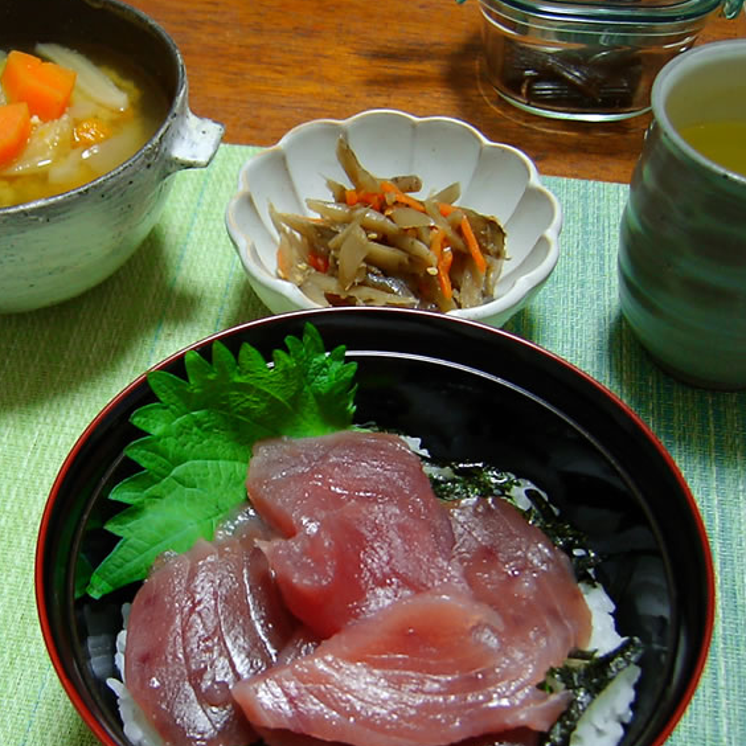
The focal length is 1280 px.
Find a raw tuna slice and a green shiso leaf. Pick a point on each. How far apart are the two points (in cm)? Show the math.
Raw tuna slice: pixel (412, 677), depth ~ 24.6 cm
Green shiso leaf: pixel (216, 443), depth ~ 29.5 cm
Offset across the image ~ 5.8 cm
Depth offset = 29.5 - 24.6 = 4.9 cm
Straight-line distance = sqrt(offset across the image**2 + depth offset**2) = sqrt(5.8**2 + 4.9**2) = 7.6 cm
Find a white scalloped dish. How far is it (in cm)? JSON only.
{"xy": [398, 155], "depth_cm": 37.8}
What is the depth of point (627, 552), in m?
0.271
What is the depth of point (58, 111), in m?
0.360
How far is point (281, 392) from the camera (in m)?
0.291
